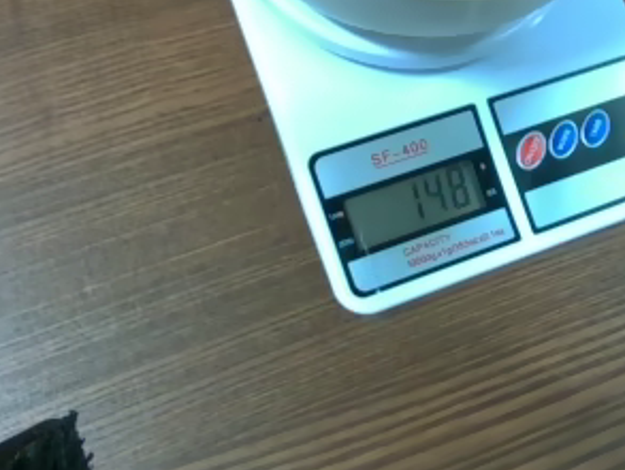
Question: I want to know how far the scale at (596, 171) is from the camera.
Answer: 10.2 inches.

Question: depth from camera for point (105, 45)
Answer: 11.3 inches.

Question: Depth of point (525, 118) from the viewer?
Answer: 10.2 inches.

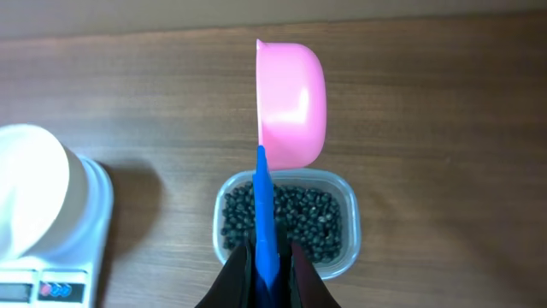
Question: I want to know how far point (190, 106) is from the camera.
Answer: 17.7 inches.

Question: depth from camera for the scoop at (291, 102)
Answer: 4.9 inches.

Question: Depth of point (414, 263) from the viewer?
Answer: 13.5 inches.

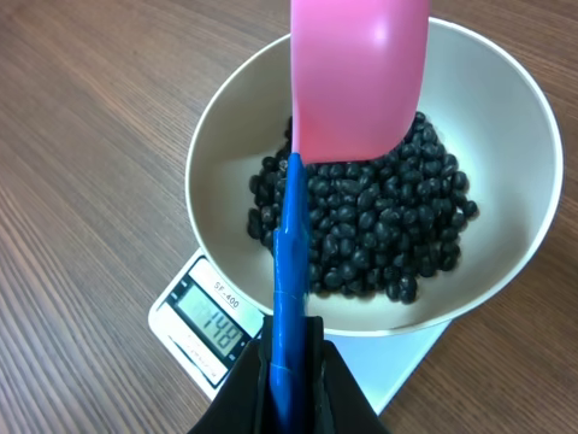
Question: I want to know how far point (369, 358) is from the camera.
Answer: 8.5 inches.

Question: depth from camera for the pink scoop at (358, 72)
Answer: 4.1 inches.

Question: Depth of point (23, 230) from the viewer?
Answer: 13.5 inches.

